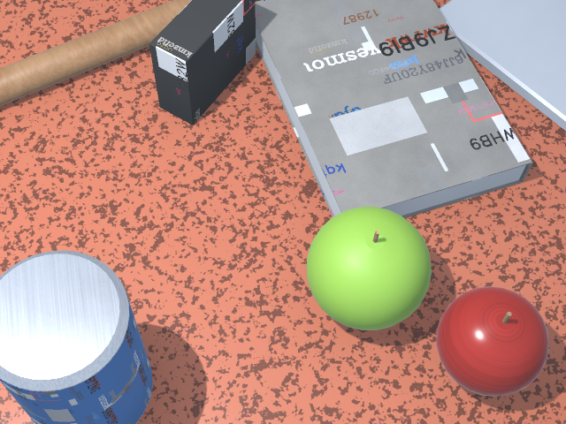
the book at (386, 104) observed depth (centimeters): 57.3
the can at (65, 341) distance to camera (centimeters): 39.0
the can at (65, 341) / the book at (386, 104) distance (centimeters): 28.7
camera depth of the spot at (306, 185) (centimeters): 56.8
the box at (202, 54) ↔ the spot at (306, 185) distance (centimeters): 11.3
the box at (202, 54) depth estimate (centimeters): 54.6
